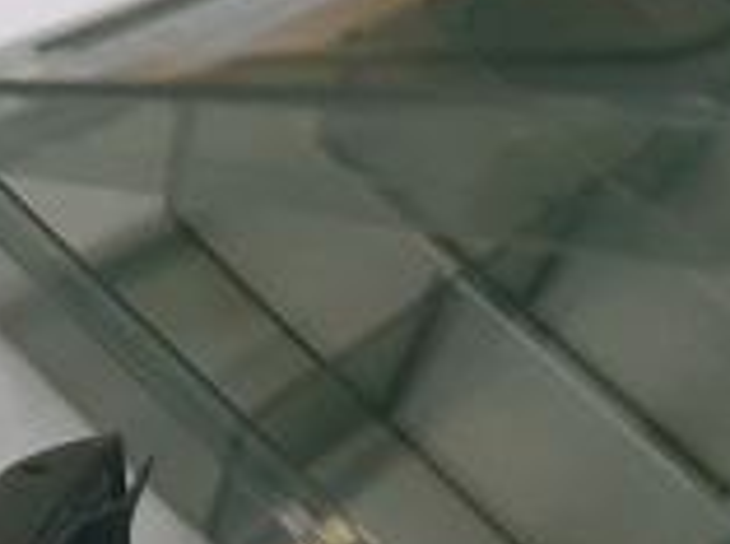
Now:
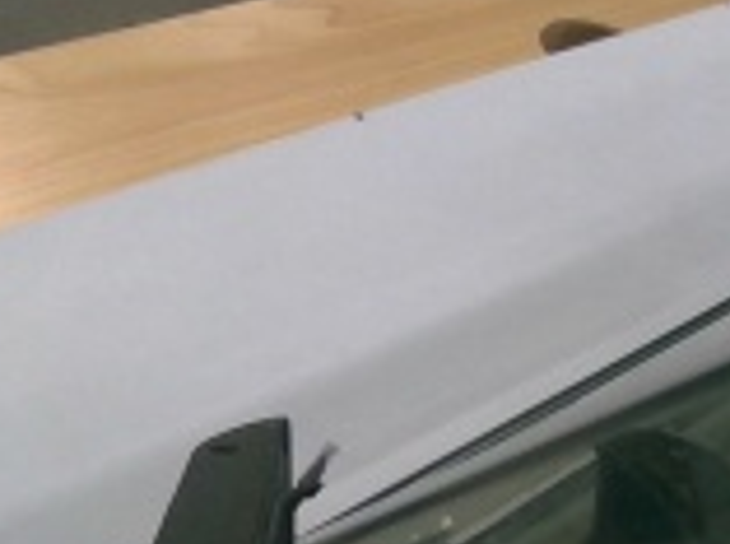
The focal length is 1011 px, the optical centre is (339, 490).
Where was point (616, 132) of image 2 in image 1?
out of view
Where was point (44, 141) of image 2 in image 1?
out of view
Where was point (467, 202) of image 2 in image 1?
out of view
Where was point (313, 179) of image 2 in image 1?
out of view
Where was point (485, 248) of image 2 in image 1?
out of view
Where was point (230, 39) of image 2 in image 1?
out of view
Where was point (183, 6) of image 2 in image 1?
out of view
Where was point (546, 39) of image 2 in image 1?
out of view
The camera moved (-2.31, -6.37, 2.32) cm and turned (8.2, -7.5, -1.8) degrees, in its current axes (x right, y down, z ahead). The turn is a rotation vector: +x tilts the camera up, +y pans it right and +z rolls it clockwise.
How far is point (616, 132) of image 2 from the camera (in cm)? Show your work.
In image 1: out of view, so can't triangulate
Depth ≈ 33.2 cm
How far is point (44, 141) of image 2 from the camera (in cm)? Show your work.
In image 1: out of view, so can't triangulate
Depth ≈ 31.0 cm
